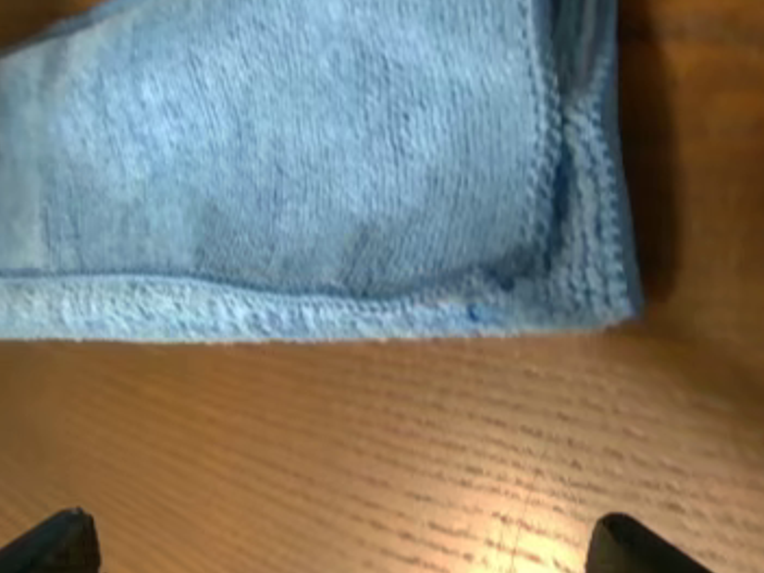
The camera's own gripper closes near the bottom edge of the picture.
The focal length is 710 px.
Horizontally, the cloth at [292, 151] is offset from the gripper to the left.
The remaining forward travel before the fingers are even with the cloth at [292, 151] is 9.2 centimetres.
